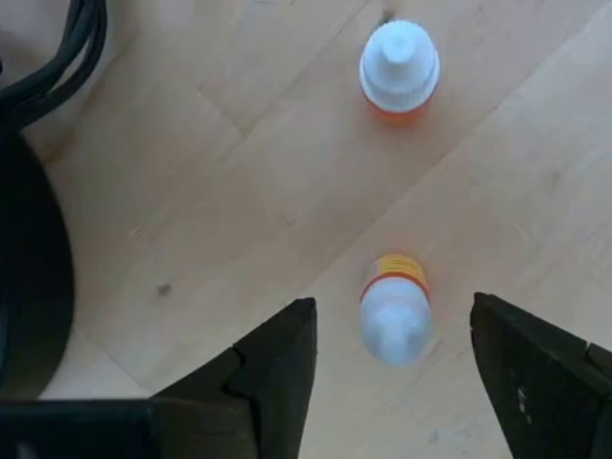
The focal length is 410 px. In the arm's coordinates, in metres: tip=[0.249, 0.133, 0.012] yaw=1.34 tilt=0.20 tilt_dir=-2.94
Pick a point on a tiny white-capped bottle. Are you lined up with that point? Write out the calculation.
Tiny white-capped bottle: pixel (395, 314)
Going straight down, the gripper lands at: (391, 306)
Offset right in the picture ≈ 0.002 m
Offset up in the picture ≈ 0.001 m
Picture right, in the arm's axes = (cos(yaw), sin(yaw)) = (cos(1.34), sin(1.34)) = (0.229, 0.973)
Picture up, in the arm's axes = (-sin(yaw), cos(yaw)) = (-0.973, 0.229)
Move = offset right · picture right + offset up · picture up = 0.002 · (0.229, 0.973) + 0.001 · (-0.973, 0.229) = (-0.001, 0.002) m
New position = tip + move = (0.249, 0.133) + (-0.001, 0.002) = (0.248, 0.135) m
Length of the move = √((-0.001)² + 0.002²) = 0.002 m
Lined up (within 0.02 m)? 0.002 < 0.02, so yes
